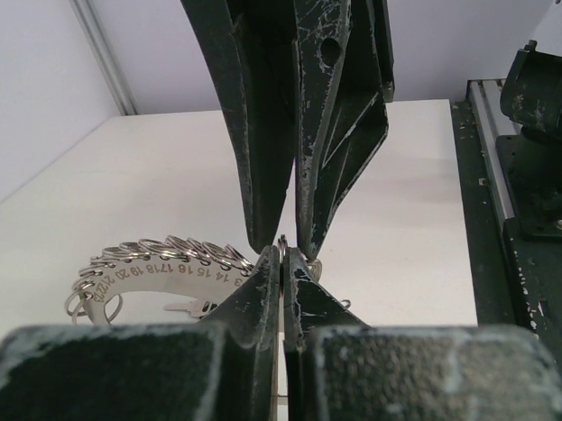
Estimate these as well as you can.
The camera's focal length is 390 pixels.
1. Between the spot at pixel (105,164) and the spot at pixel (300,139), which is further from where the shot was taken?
spot at pixel (105,164)
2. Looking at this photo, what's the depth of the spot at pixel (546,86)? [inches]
13.9
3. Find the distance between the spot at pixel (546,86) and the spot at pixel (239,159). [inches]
13.3
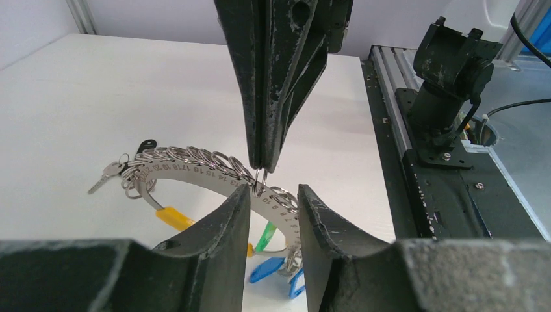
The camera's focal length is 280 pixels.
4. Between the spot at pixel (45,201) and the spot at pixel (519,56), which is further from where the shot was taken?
spot at pixel (519,56)
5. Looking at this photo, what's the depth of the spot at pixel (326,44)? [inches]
6.2
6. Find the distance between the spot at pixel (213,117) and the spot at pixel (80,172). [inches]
7.6
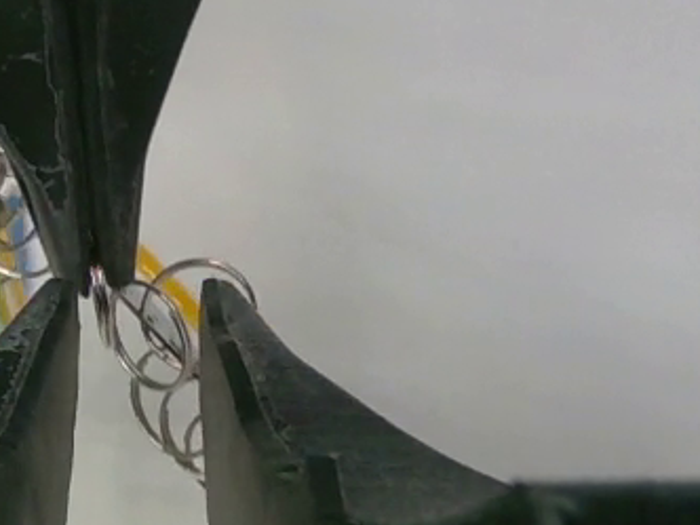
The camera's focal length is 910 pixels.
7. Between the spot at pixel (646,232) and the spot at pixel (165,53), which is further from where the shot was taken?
spot at pixel (646,232)
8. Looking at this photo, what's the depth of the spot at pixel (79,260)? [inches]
5.9
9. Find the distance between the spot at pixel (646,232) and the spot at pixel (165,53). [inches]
15.3
